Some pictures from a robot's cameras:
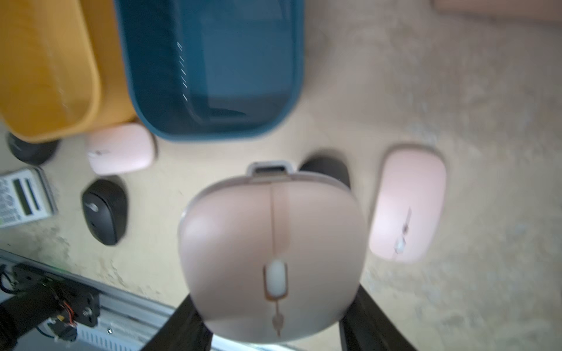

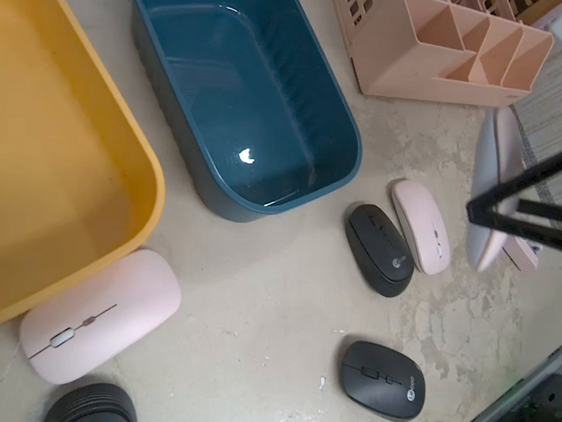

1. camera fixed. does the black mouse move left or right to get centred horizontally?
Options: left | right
left
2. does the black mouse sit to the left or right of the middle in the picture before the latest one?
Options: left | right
left
